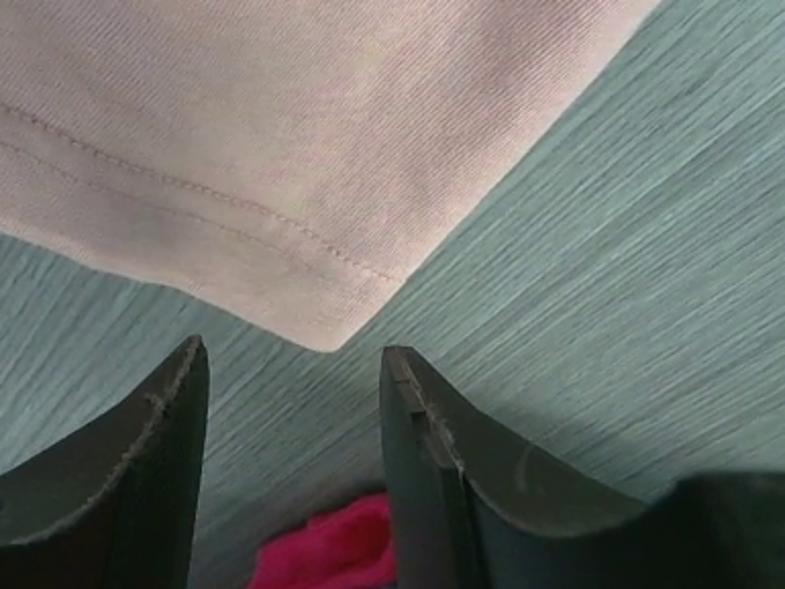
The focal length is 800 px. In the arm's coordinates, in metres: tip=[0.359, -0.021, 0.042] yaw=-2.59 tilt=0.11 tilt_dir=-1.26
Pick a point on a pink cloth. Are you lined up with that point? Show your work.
Pink cloth: pixel (312, 571)
Where the gripper would land: (297, 246)
Offset right in the image ≈ 0.005 m
Offset up in the image ≈ -0.143 m
Image right, in the arm's axes = (cos(yaw), sin(yaw)) = (cos(-2.59), sin(-2.59)) = (-0.852, -0.524)
Image up, in the arm's axes = (-sin(yaw), cos(yaw)) = (0.524, -0.852)
Move = offset right × image right + offset up × image up = 0.005 × (-0.852, -0.524) + (-0.143) × (0.524, -0.852) = (-0.079, 0.119) m
Target = tip + move = (0.359, -0.021) + (-0.079, 0.119) = (0.280, 0.098) m
Length of the move = √((-0.079)² + 0.119²) = 0.143 m
Lined up (within 0.02 m)? 0.143 ≥ 0.02, so no
